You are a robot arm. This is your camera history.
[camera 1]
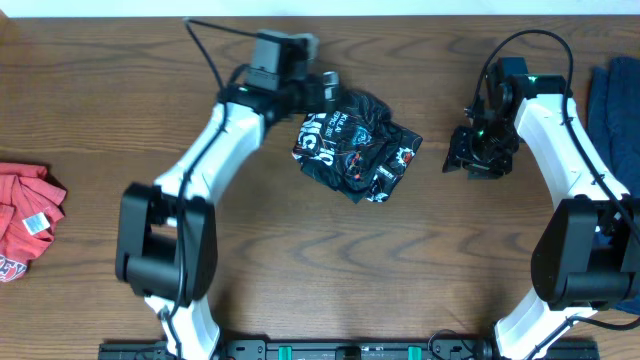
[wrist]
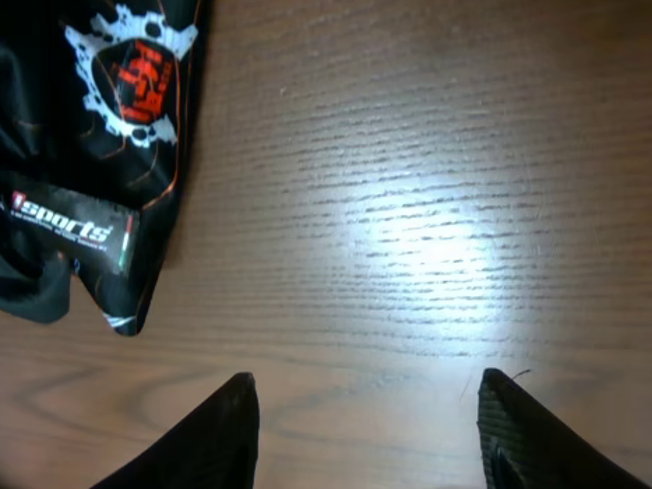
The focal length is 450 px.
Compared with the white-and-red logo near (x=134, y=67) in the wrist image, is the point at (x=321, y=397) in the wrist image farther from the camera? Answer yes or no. yes
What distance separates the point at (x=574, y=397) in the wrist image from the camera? The distance between the camera and the point at (x=574, y=397) in the wrist image comes out to 19.6 cm.
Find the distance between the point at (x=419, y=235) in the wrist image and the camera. The distance between the lens and the point at (x=419, y=235) in the wrist image is 17.6 cm.
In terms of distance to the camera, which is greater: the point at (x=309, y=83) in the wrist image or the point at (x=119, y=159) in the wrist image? Of the point at (x=309, y=83) in the wrist image and the point at (x=119, y=159) in the wrist image, the one sitting further away is the point at (x=119, y=159) in the wrist image.
